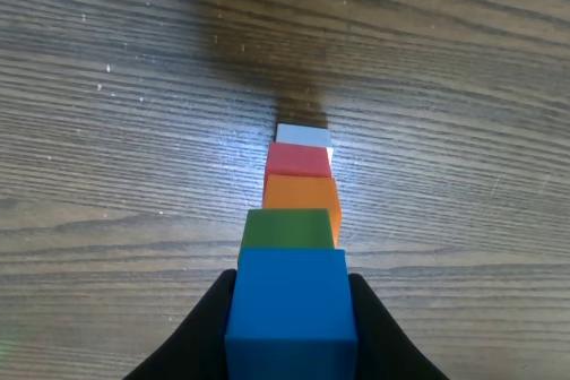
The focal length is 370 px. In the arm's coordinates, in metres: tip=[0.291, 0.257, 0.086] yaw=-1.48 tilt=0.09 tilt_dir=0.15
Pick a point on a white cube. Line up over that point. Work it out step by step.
White cube: pixel (303, 135)
Going straight down, the gripper lands at: (292, 159)
Gap right in the image ≈ 0.005 m
Gap up in the image ≈ 0.018 m
Image right, in the arm's axes = (cos(yaw), sin(yaw)) = (cos(-1.48), sin(-1.48)) = (0.091, -0.996)
Image up, in the arm's axes = (-sin(yaw), cos(yaw)) = (0.996, 0.091)
Move = gap right × image right + gap up × image up = 0.005 × (0.091, -0.996) + 0.018 × (0.996, 0.091) = (0.018, -0.003) m
New position = tip + move = (0.291, 0.257) + (0.018, -0.003) = (0.309, 0.254) m
Distance to move = √(0.018² + (-0.003)²) = 0.018 m
Already lined up (within 0.02 m)? 0.018 < 0.02, so yes
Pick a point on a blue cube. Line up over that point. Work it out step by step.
Blue cube: pixel (290, 311)
Going straight down, the gripper lands at: (292, 159)
Gap right in the image ≈ 0.000 m
Gap up in the image ≈ 0.013 m (as if seen from straight overhead; perspective puts the point's pixel below the landing spot)
Image right, in the arm's axes = (cos(yaw), sin(yaw)) = (cos(-1.48), sin(-1.48)) = (0.091, -0.996)
Image up, in the arm's axes = (-sin(yaw), cos(yaw)) = (0.996, 0.091)
Move = gap right × image right + gap up × image up = 0.000 × (0.091, -0.996) + 0.013 × (0.996, 0.091) = (0.013, 0.001) m
New position = tip + move = (0.291, 0.257) + (0.013, 0.001) = (0.304, 0.258) m
Distance to move = √(0.013² + 0.001²) = 0.013 m
Already lined up (within 0.02 m)? 0.013 < 0.02, so yes
